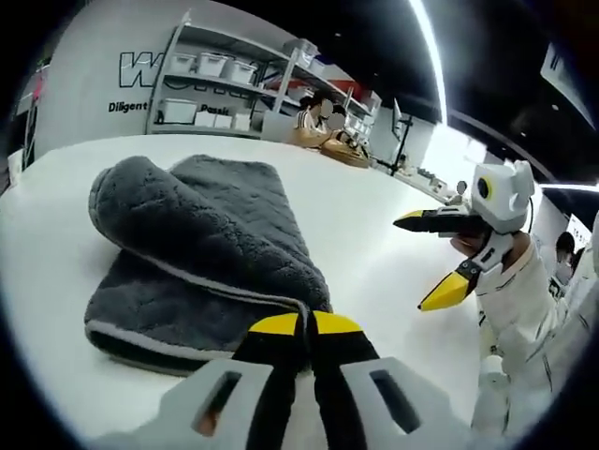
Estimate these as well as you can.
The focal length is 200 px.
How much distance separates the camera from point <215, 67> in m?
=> 1.38
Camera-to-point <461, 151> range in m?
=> 4.20
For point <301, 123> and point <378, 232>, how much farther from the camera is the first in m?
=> 1.03
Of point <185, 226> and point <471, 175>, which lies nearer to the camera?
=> point <185, 226>
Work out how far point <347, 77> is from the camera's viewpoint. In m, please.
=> 3.77
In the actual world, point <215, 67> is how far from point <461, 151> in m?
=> 6.30
